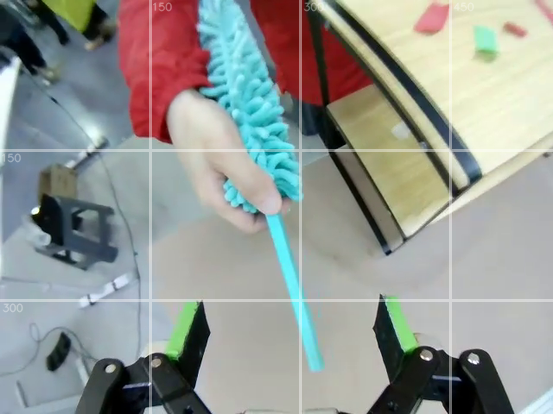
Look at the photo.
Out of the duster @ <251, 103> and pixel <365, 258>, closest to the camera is the duster @ <251, 103>.
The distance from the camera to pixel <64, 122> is 2.04 meters.
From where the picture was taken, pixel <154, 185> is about 1.70 meters away.
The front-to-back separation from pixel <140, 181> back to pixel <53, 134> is 0.30 meters.
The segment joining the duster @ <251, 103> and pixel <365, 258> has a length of 0.34 meters.
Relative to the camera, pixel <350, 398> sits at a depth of 0.44 meters.
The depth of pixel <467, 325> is 0.43 meters.
